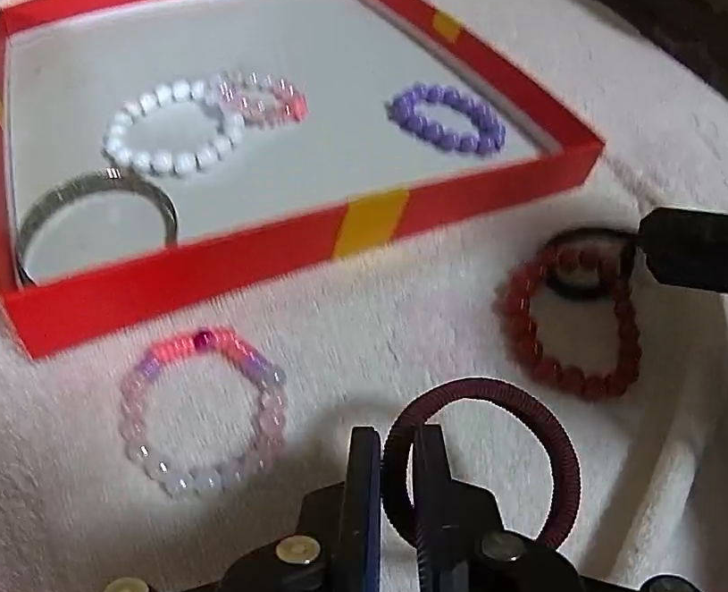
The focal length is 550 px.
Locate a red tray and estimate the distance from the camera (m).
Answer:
(209, 274), 0.168 m

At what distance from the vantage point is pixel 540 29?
17.24 inches

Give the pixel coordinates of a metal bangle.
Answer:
[93,215]

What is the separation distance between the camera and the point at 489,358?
18.3 centimetres

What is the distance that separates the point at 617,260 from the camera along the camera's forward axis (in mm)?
225

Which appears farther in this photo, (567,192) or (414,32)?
(414,32)

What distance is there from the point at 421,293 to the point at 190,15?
254 mm

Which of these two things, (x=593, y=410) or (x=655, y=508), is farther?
(x=593, y=410)

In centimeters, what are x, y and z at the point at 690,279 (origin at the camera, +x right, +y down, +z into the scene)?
(11.4, -0.6, 16.8)

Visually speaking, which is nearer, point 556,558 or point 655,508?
point 556,558

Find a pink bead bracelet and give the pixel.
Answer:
(205, 410)

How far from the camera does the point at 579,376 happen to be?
0.597ft

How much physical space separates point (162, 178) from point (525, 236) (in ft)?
0.504

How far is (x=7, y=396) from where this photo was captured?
0.145 meters

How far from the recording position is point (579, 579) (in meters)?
0.068

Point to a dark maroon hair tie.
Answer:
(536, 422)

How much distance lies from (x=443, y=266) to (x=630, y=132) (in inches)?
8.77

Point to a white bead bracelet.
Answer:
(169, 130)

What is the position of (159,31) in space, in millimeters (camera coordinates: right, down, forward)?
(-127, -162, 293)

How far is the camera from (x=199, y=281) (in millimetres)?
169

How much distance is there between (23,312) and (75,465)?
0.151 ft

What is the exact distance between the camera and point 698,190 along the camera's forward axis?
30.4 cm
